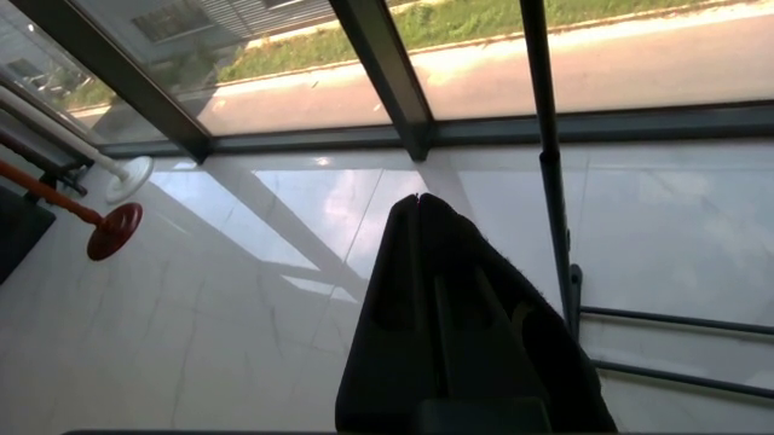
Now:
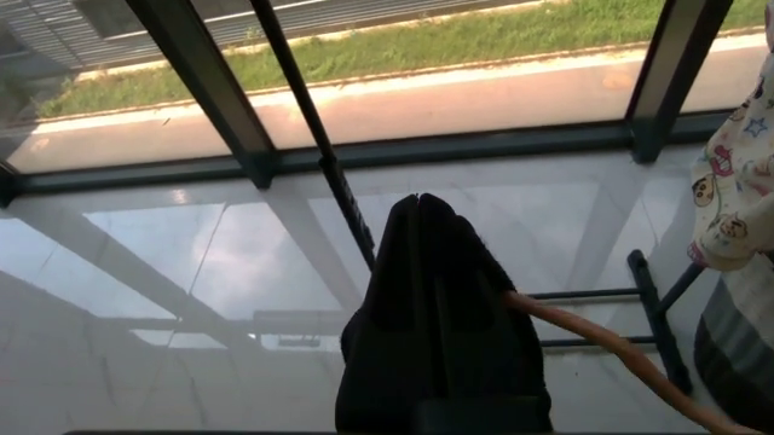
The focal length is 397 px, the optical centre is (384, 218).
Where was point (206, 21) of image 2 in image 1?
out of view
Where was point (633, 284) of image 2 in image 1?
out of view
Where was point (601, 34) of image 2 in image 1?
out of view
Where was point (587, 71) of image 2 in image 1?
out of view
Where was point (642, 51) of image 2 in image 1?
out of view
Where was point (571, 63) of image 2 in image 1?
out of view
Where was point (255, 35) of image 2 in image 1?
out of view
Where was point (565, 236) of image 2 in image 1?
out of view
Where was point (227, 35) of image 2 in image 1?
out of view
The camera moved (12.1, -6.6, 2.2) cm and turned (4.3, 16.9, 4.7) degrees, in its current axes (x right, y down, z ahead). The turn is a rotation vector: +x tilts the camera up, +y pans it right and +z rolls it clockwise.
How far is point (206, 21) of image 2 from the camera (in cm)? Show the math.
In image 1: out of view, so can't triangulate
Depth ≈ 102.7 cm
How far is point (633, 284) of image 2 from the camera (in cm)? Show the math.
In image 1: out of view, so can't triangulate
Depth ≈ 98.8 cm
